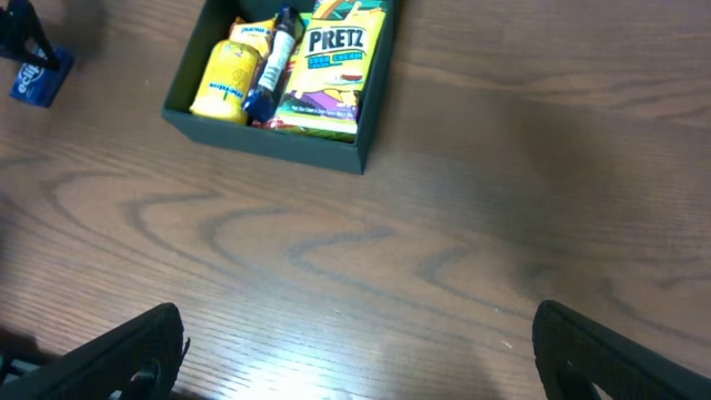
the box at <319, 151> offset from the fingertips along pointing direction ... 26.8cm.
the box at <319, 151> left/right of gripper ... Left.
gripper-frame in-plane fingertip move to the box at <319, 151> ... 3.4cm to the left / 3.4cm down.
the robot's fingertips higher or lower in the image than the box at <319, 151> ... Lower.
